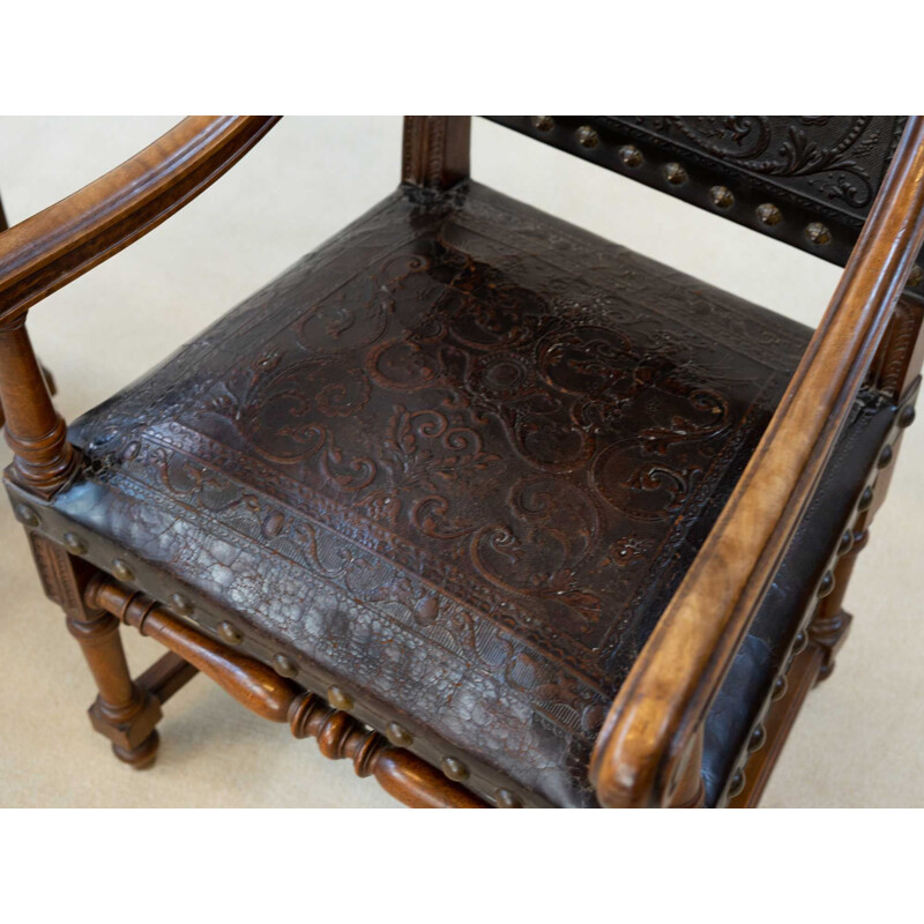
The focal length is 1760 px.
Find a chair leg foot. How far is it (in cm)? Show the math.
Location: (101, 657)
Endpoints: (36, 533), (149, 766)
Apparent span = √((149 - 36)² + (766 - 533)²) = 259 px
Physical span ≈ 26.3 cm
Depth = focal length · physical span / apparent span = 1760 · 26.3 / 259 = 178.7 cm
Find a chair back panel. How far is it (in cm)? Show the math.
Location: (744, 164)
Endpoints: (491, 119), (876, 188)
Apparent span = √((876 - 491)² + (188 - 119)²) = 391 px
Physical span ≈ 35.7 cm
Depth = focal length · physical span / apparent span = 1760 · 35.7 / 391 = 160.7 cm
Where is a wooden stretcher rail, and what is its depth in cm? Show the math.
Location: (285, 702)
Endpoints: (88, 585), (486, 806)
Apparent span = √((486 - 88)² + (806 - 585)²) = 455 px
Physical span ≈ 40.4 cm
Depth = focal length · physical span / apparent span = 1760 · 40.4 / 455 = 156.3 cm
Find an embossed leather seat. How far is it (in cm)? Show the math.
Location: (453, 477)
Endpoints: (54, 500), (863, 466)
Apparent span = √((863 - 54)² + (500 - 466)²) = 810 px
Physical span ≈ 70.7 cm
Depth = focal length · physical span / apparent span = 1760 · 70.7 / 810 = 153.6 cm
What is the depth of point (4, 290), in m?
1.394
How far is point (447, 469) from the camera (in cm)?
153.3
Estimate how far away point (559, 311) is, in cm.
167.0
